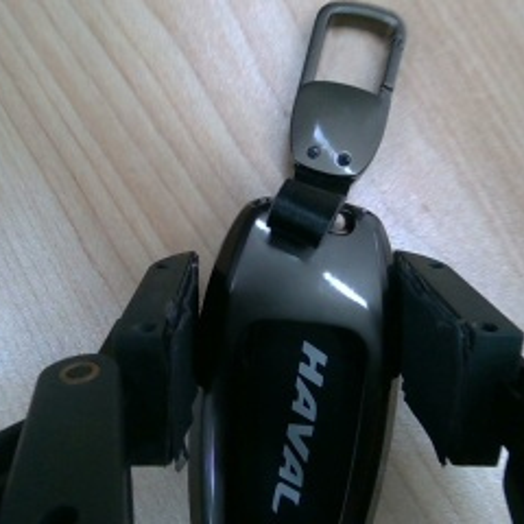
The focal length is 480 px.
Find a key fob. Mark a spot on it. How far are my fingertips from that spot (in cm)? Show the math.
Where the fingertips would meet: at (292, 289), depth: about 11.2 cm
Key fob: at (295, 359), depth: about 7.9 cm
Forward = object depth - fingertip depth = 7.9 - 11.2 = -3.3 cm
Right of the fingertips: about -0.2 cm
Down from the fingertips: about 1.0 cm
Distance = sqrt(forward^2 + right^2 + down^2) = sqrt((-3.3)^2 + (-0.2)^2 + 1.0^2) = 3.5 cm
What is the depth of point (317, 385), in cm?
7.9
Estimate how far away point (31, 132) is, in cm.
11.6
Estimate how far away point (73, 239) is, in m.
0.12
